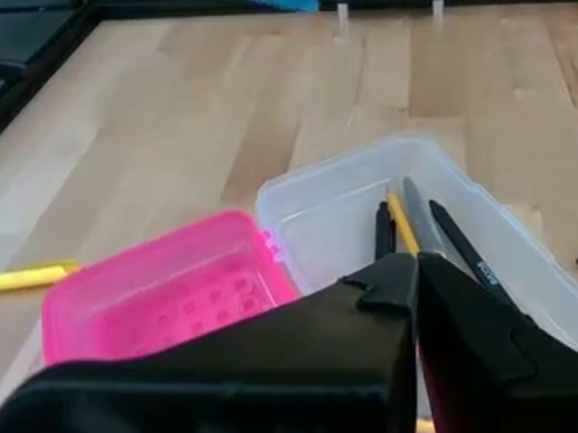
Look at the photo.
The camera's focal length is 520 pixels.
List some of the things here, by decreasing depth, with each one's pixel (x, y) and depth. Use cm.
gray marker: [429, 239], 33.5 cm
pink plastic lid: [201, 277], 33.2 cm
black pen: [481, 271], 31.0 cm

